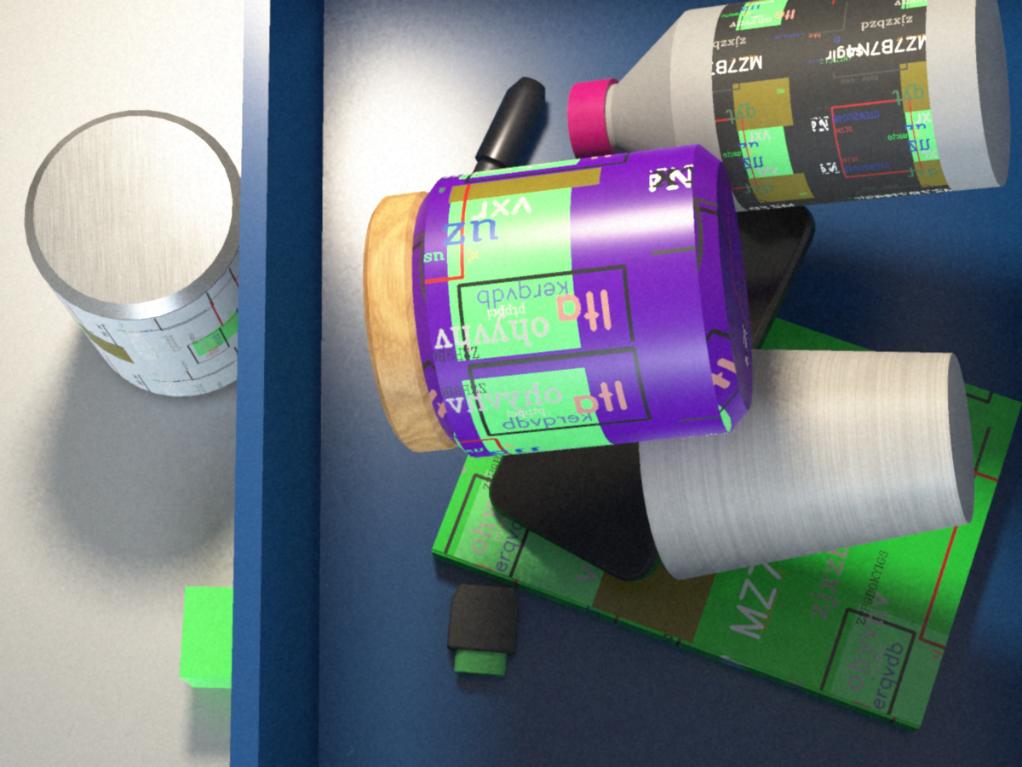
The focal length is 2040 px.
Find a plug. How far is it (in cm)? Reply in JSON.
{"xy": [483, 629], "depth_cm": 73.6}
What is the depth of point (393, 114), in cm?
79.9
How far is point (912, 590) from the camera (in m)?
0.736
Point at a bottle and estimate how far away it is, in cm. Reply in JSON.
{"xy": [817, 99], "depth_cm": 63.9}
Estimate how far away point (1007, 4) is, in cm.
80.8
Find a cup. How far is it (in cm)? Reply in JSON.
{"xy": [816, 462], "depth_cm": 62.3}
